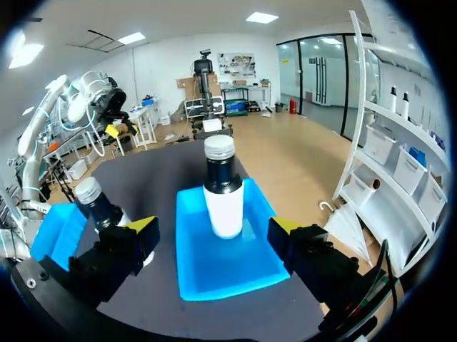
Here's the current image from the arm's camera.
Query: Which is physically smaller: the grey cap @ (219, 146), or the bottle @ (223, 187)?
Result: the grey cap
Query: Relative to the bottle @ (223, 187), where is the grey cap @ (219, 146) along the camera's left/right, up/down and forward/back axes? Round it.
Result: left 0.00m, then up 0.05m, then back 0.03m
